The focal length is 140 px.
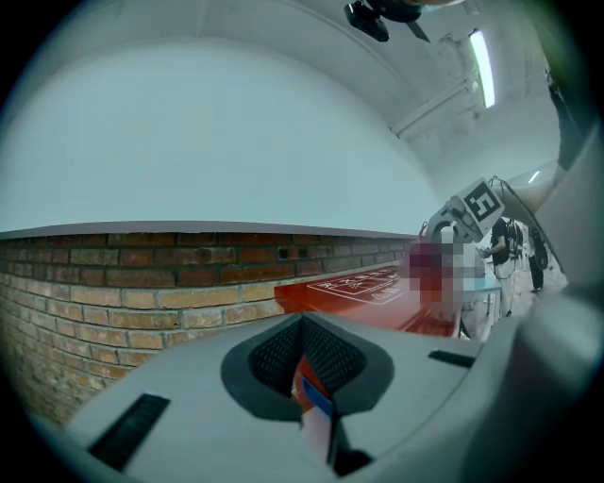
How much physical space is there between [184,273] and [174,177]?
0.248 meters

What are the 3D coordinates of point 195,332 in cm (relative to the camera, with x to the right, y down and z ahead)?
(-28.8, 25.0, 30.4)

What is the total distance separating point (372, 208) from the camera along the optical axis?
1.855ft

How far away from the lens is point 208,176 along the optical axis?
27.7cm

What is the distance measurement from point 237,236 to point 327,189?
1.075ft

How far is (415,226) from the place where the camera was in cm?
83.3

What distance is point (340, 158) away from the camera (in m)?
0.539

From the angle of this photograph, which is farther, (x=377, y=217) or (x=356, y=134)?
(x=356, y=134)

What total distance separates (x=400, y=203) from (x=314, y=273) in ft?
2.336

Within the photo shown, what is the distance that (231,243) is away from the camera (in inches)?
16.12

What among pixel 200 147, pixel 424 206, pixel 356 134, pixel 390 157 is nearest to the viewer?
pixel 200 147

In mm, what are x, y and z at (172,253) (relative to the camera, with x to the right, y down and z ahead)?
(-357, 31, 320)

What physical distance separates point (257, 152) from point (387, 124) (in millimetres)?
2012

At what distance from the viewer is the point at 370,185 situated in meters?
0.610

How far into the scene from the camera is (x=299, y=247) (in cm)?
52.0

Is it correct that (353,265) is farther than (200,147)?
Yes

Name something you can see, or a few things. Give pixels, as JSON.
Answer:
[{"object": "lid", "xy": [360, 288]}]

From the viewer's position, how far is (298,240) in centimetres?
52.4
